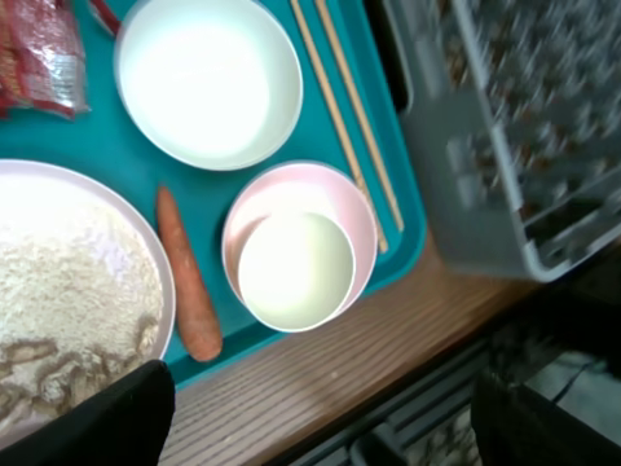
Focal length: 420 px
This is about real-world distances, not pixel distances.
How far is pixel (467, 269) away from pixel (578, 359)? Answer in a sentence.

Measured in 3D, the distance from pixel (467, 269) to pixel (578, 359) is 7.8 inches.

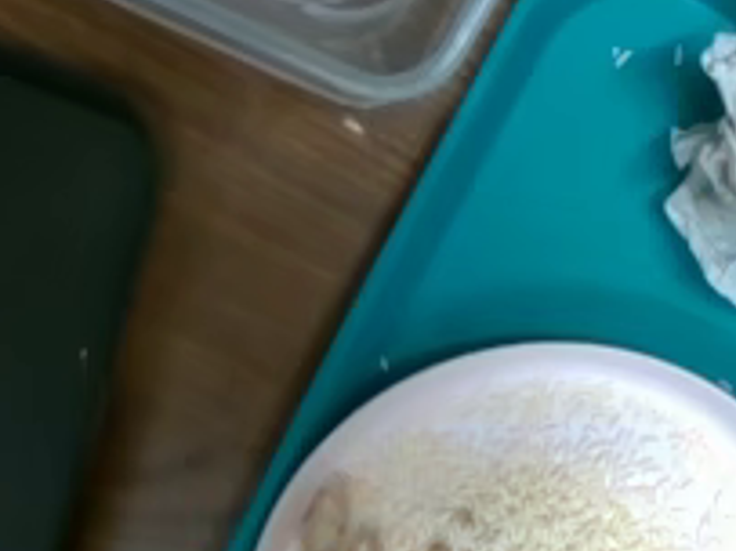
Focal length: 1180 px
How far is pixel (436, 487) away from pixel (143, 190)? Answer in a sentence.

Measured in 3D, the distance from pixel (436, 487) to pixel (143, 190) is 4.8 inches.

